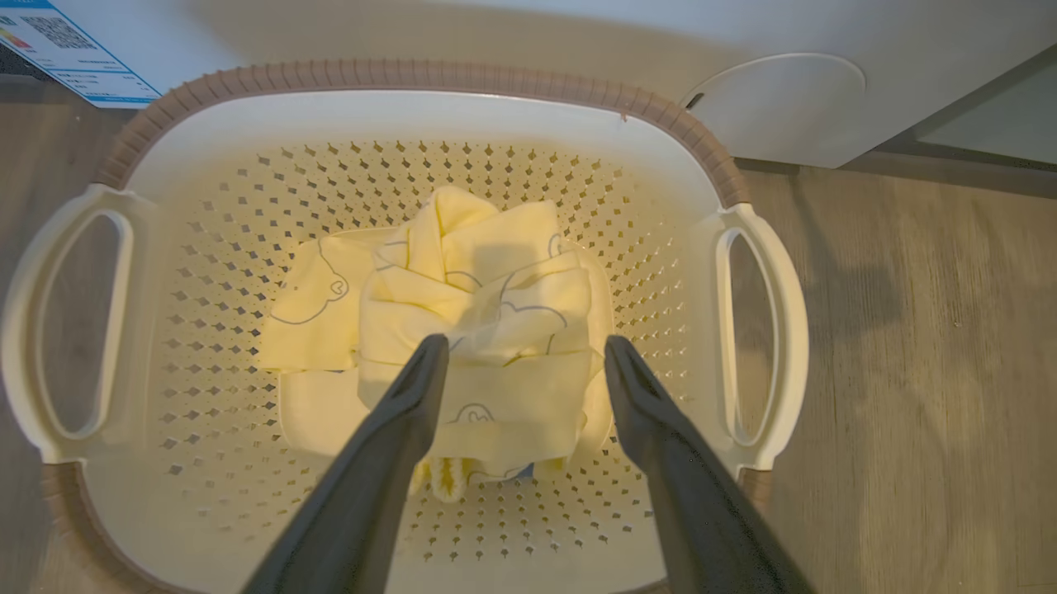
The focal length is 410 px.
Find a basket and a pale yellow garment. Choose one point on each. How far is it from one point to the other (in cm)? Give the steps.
Basket: pixel (284, 153), depth ≈ 21.8 cm
Pale yellow garment: pixel (479, 279), depth ≈ 21.4 cm
Difference across the image ≈ 12.9 cm
Depth difference = 21.8 − 21.4 = 0.4 cm
Distance = √(difference across the image² + depth difference²) = √(12.9² + 0.4²) = 12.9 cm
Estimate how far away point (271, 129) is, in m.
0.201
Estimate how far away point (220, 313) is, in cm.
23.7
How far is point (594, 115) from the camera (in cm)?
20.0
